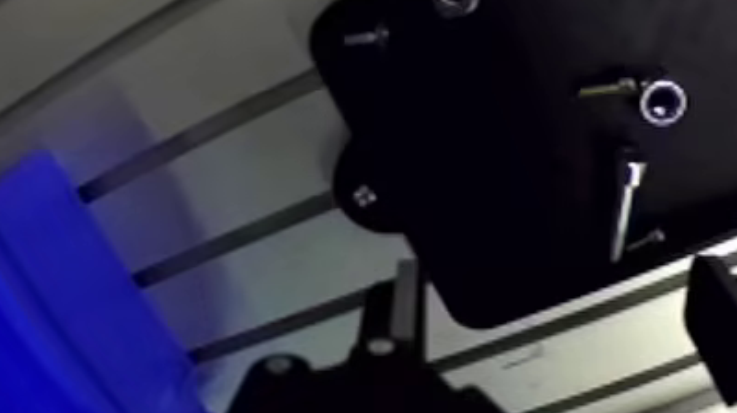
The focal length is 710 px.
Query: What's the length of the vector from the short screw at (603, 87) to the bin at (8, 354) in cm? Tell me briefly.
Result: 32 cm
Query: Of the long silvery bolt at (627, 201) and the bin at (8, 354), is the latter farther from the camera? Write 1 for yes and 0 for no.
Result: 1
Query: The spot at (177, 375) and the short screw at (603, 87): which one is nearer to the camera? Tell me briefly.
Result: Should be the short screw at (603, 87).
